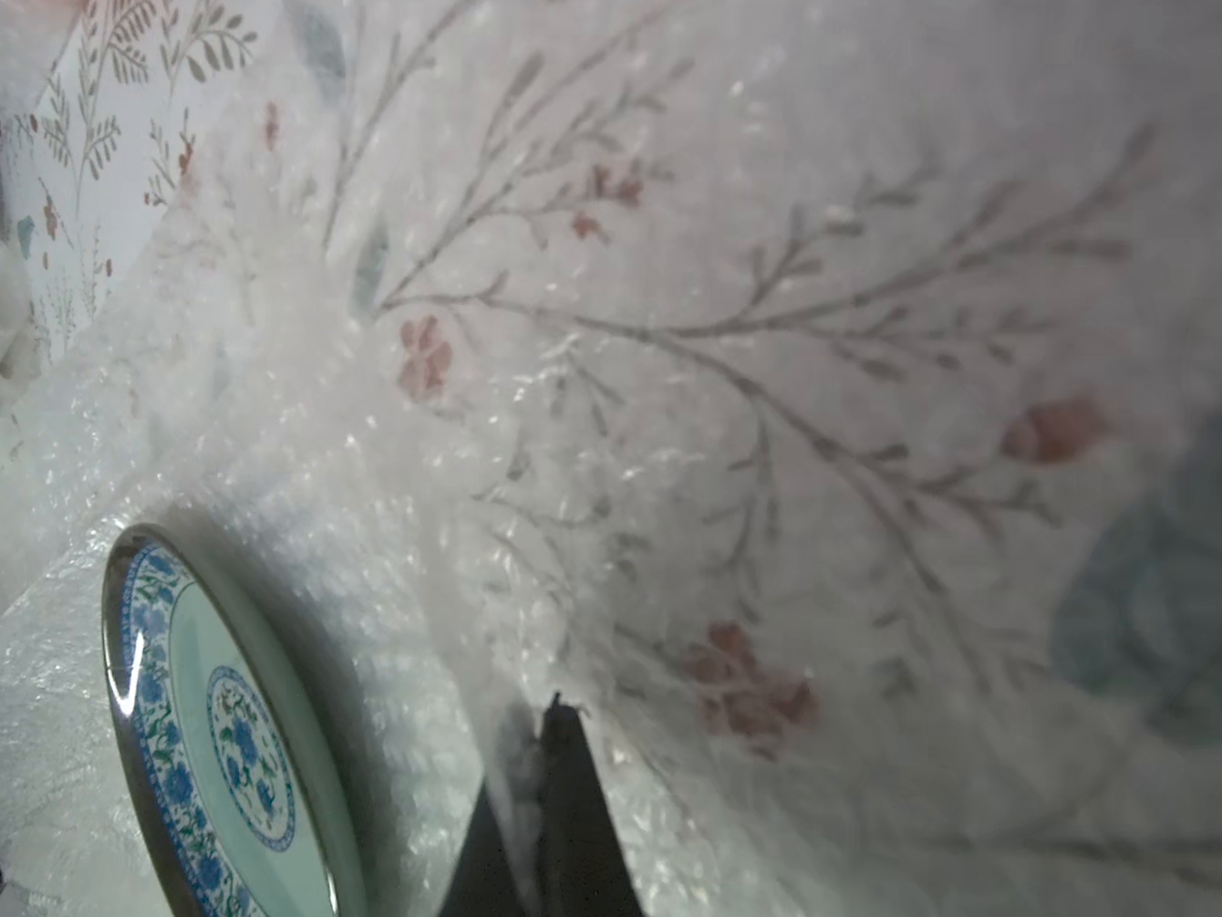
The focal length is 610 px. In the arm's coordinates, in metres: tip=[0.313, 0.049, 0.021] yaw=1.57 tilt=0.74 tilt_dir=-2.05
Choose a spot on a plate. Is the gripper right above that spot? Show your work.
Plate: at (233, 743)
Spot straight below the gripper: (592, 705)
Gap right in the picture ≈ -0.120 m
Gap up in the picture ≈ -0.057 m
Picture right, in the arm's axes = (cos(yaw), sin(yaw)) = (cos(1.57), sin(1.57)) = (0.001, 1.000)
Picture up, in the arm's axes = (-sin(yaw), cos(yaw)) = (-1.000, 0.001)
Move = gap right × picture right + gap up × picture up = -0.120 × (0.001, 1.000) + (-0.057) × (-1.000, 0.001) = (0.057, -0.120) m
Target = tip + move = (0.313, 0.049) + (0.057, -0.120) = (0.370, -0.071) m
Distance to move = √(0.057² + (-0.120)²) = 0.133 m
Lined up (within 0.02 m)? 0.133 ≥ 0.02, so no
